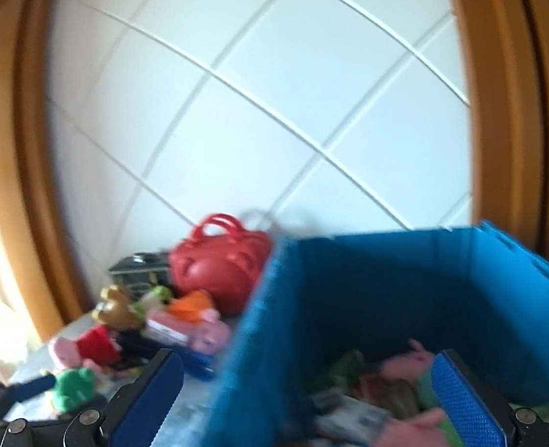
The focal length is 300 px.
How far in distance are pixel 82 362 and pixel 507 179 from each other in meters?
1.166

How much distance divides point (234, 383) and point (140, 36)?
1055mm

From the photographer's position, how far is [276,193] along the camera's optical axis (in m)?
0.859

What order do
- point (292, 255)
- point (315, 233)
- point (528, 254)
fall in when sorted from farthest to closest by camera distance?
1. point (315, 233)
2. point (292, 255)
3. point (528, 254)

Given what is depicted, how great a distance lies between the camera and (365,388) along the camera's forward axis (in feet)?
1.504

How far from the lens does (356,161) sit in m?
0.792

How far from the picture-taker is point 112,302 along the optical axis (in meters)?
0.674

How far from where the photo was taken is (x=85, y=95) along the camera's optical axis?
889 mm

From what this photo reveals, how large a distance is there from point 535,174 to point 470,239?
1.195 ft

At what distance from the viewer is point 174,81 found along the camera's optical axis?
825mm

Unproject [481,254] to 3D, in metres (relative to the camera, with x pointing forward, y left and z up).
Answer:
(0.445, -0.368, -0.045)

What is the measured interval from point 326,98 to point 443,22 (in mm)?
431

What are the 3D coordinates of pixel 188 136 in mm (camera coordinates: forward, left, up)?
(863, 260, 266)

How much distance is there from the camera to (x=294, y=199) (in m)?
0.854

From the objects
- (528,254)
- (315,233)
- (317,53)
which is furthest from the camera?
(315,233)

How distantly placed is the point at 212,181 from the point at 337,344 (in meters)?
0.584

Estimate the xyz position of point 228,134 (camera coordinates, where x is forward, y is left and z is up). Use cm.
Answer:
(84.1, 13.6, 25.6)

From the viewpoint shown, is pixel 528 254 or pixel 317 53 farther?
pixel 317 53

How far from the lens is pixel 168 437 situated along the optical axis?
442 mm

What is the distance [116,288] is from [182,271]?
7.58 inches

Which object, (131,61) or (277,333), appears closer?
(277,333)

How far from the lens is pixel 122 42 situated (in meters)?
0.816
